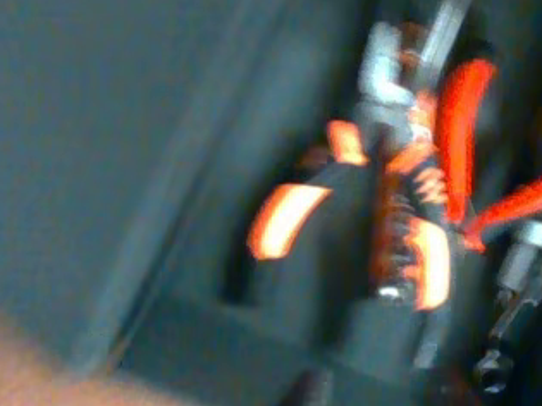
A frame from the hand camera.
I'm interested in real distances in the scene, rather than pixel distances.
Judging from the image, how far is the spot at <532, 148> from the spot at <283, 90>? Use a full sentence.

From the spot at <532, 148> to the spot at <283, 90> it is 11.7 cm.

Looking at this photo, would you say the spot at <532, 148> is nearer to the camera than the spot at <119, 69>? Reply YES or NO.

NO.

Tell me the distance from the viewpoint to the spot at <355, 221>. Use a full sentence.

The estimated depth of the spot at <355, 221> from the camera is 25.6 cm.

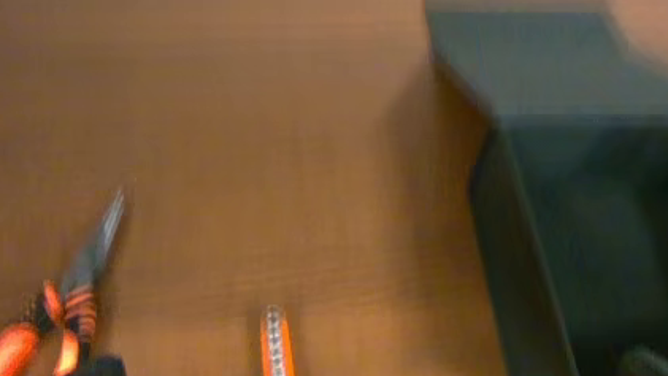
Judging from the image, how far is the spot at <56, 211> from the spot at <346, 180>? Use a full sentence.

From the spot at <56, 211> to the spot at <346, 180> it is 20.6 cm.

Looking at this photo, would you say the spot at <18, 257> is nearer to the camera than the spot at <391, 49>? Reply YES or NO.

YES.

Tell me the distance from the viewpoint to the spot at <475, 199>. Use a full sentence.

The estimated depth of the spot at <475, 199> from the camera is 37.4 cm.

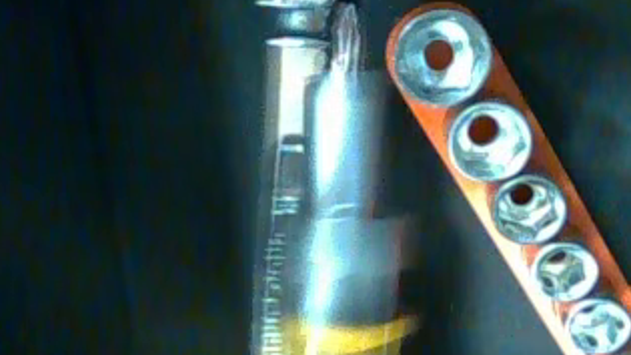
Judging from the image, how far is the spot at <623, 331> from the spot at <375, 281>? Use a full sentence.

From the spot at <623, 331> to the spot at <375, 281> it is 4.7 cm.

Tell me the distance from the viewpoint to the spot at <69, 179>. Use a full sentence.

The estimated depth of the spot at <69, 179> from the camera is 12.7 cm.

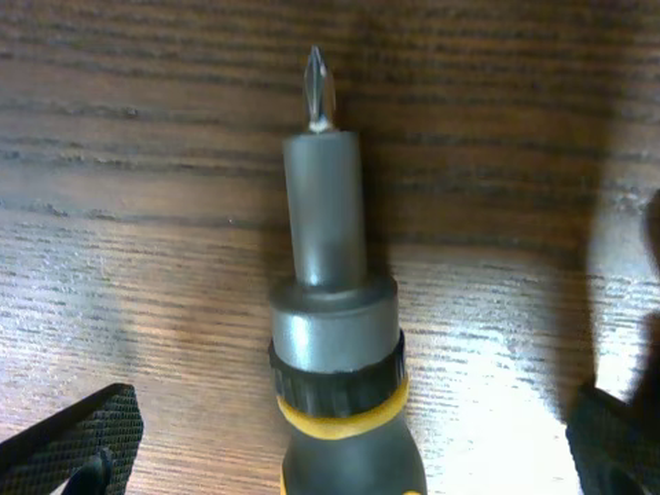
Judging from the image, how far is the spot at <187, 186> from the spot at <77, 293>? Use a full sentence.

From the spot at <187, 186> to the spot at <77, 293> it is 3.9 cm.

Tell me the distance from the viewpoint to the spot at <407, 110>. Use a full sentence.

The estimated depth of the spot at <407, 110> from the camera is 7.3 cm.

